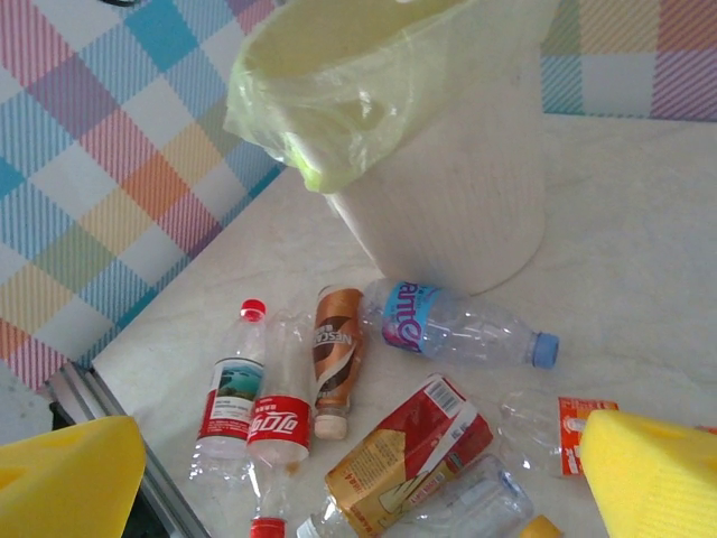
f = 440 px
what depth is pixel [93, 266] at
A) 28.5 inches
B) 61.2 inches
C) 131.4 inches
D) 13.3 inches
A)

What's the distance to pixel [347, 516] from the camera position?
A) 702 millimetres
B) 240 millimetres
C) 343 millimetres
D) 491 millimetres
C)

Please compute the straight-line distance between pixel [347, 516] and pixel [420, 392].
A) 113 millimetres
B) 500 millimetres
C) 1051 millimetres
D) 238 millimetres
A)

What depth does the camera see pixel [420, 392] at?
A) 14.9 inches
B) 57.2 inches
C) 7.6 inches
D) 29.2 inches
A)

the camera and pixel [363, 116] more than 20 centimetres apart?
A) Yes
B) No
A)

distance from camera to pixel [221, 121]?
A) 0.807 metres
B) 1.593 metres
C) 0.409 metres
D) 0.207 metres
A)

